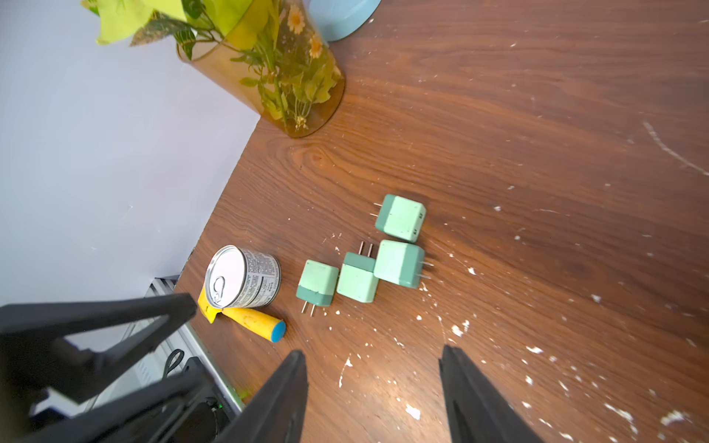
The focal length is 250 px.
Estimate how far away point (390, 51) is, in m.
0.416
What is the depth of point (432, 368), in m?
0.252
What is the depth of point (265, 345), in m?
0.351
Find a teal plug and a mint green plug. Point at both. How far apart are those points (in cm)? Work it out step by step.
Teal plug: pixel (318, 279), depth ≈ 31.2 cm
Mint green plug: pixel (400, 257), depth ≈ 27.2 cm
Offset across the image ≈ 10.1 cm
Depth offset = 31.2 − 27.2 = 4.0 cm
Distance = √(offset across the image² + depth offset²) = √(10.1² + 4.0²) = 10.9 cm
